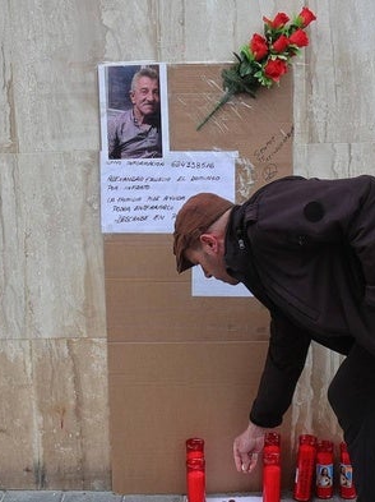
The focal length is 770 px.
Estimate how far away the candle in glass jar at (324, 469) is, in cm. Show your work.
Edges: (324, 440), (324, 499)
True size ≈ 26.9 cm
Size in pixels = 499 − 440 = 59 px
Depth = focal length × true size ÷ size in pixels = 770 × 26.9 ÷ 59 = 351.1 cm
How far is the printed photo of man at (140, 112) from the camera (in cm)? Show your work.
Edges: (140, 65), (143, 158)
True size ≈ 40.1 cm
Size in pixels = √((143 − 140)² + (158 − 65)²) = 93 px
Depth = focal length × true size ÷ size in pixels = 770 × 40.1 ÷ 93 = 332.0 cm
